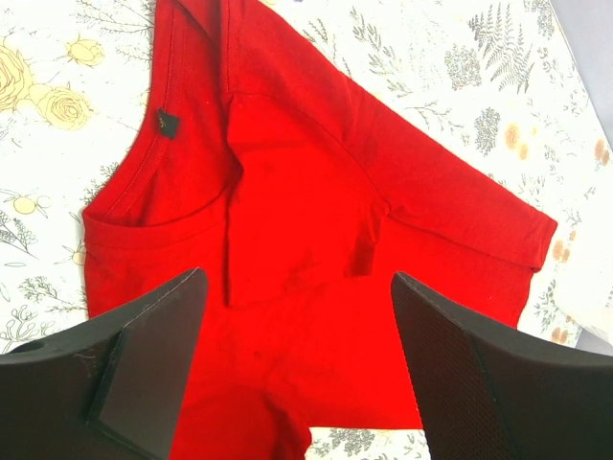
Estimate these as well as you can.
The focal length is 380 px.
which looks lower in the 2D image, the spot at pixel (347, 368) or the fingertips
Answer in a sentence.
In the 2D image, the spot at pixel (347, 368) appears lower than the fingertips.
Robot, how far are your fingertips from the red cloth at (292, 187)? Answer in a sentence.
Distance from the claw tips to the red cloth is estimated at 19.1 cm.
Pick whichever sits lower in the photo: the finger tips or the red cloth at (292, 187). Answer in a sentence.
In the photo, the finger tips appear lower than the red cloth at (292, 187).
